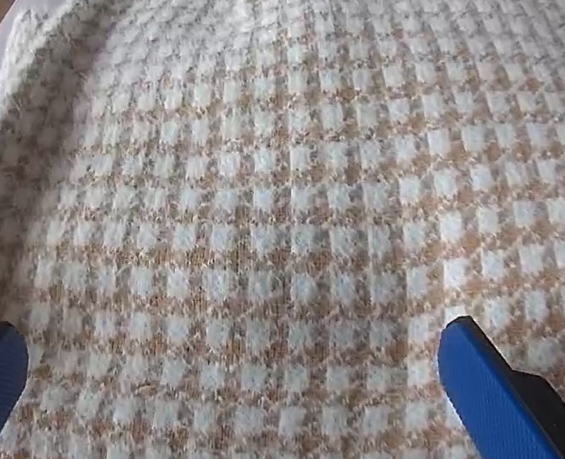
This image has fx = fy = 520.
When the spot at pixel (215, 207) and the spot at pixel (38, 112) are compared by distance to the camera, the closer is the spot at pixel (215, 207).
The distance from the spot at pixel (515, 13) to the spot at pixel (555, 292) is 11.7 centimeters.
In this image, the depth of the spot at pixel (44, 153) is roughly 17.6 centimeters.
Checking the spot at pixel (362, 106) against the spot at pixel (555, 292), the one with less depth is the spot at pixel (555, 292).
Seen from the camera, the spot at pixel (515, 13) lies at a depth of 18.1 centimeters.
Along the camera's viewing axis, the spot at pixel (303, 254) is 15.0 centimeters out.
